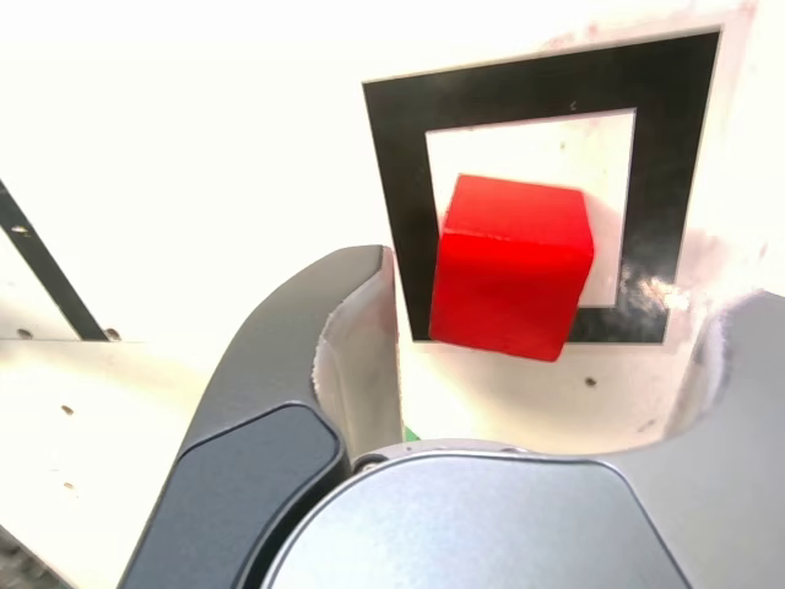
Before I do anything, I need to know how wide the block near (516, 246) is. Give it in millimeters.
40 millimeters
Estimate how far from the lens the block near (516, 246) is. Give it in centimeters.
12.6 centimeters
